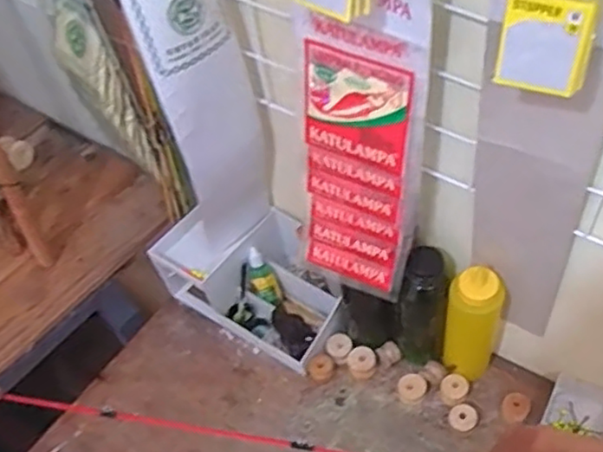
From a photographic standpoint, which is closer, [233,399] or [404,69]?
[404,69]

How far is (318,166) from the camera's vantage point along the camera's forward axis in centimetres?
63.5

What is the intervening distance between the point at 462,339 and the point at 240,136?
34.1 cm

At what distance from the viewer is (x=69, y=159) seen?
983mm

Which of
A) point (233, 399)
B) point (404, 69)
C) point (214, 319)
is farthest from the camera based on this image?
point (214, 319)

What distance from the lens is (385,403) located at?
772 millimetres

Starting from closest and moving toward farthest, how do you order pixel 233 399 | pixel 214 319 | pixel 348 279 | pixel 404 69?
pixel 404 69 → pixel 348 279 → pixel 233 399 → pixel 214 319

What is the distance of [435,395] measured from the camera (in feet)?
2.49

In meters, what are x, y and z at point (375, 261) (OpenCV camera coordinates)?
(0.079, 0.038, 0.675)

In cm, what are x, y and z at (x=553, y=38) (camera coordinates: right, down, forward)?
(15.4, -11.5, 38.9)

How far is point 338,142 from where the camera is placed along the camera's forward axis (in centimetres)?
59.6

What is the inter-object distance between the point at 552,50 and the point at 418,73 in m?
0.14

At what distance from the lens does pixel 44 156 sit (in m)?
0.99

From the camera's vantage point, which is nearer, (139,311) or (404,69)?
(404,69)

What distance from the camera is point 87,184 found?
944mm

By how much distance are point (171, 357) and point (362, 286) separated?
0.953ft

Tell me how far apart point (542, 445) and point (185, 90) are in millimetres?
471

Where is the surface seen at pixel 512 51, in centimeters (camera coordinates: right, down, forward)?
(13.4, -11.0, 40.6)

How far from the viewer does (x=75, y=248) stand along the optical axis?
87.4cm

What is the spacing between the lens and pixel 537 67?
0.41 m

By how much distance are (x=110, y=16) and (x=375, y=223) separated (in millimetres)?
358

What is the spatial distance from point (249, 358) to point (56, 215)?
305mm
